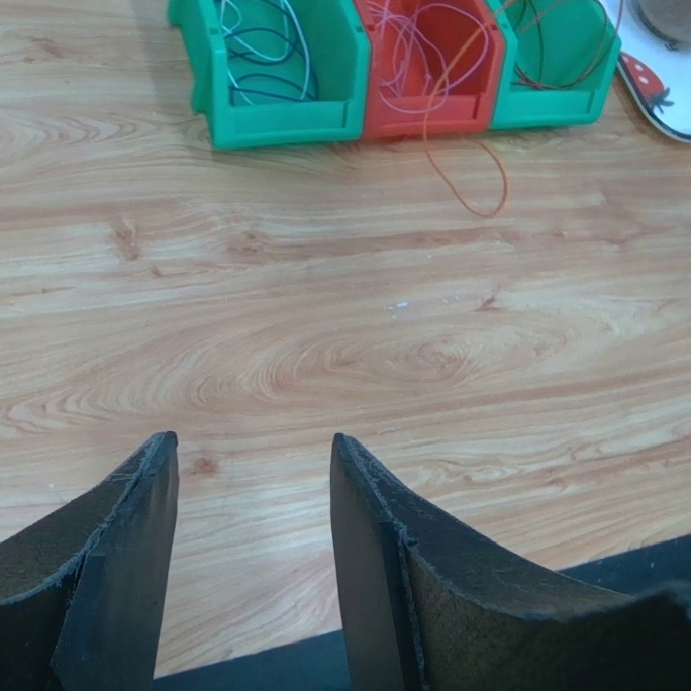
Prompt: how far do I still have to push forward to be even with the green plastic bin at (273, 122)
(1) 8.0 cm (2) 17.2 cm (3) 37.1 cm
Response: 3

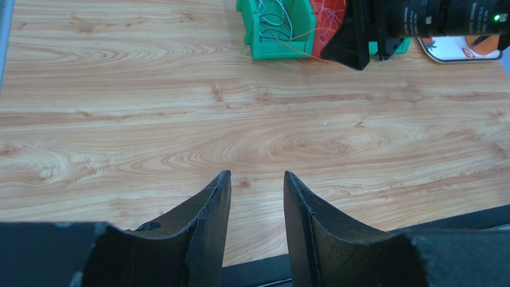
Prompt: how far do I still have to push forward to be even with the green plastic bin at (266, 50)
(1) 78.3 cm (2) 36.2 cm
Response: 2

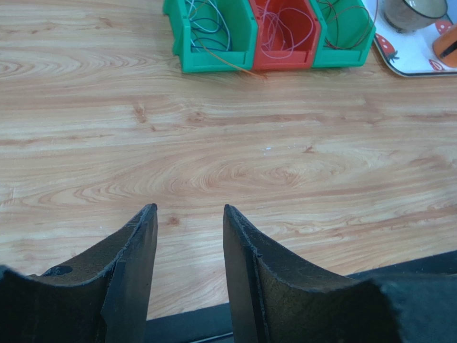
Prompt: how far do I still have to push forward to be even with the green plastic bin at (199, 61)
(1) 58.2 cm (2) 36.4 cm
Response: 2

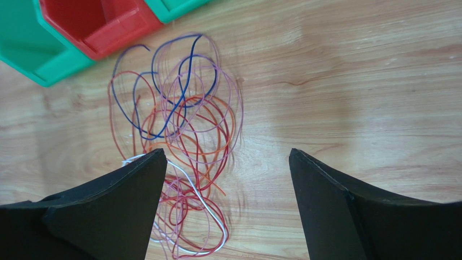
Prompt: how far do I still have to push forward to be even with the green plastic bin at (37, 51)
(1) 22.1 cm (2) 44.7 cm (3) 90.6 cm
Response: 1

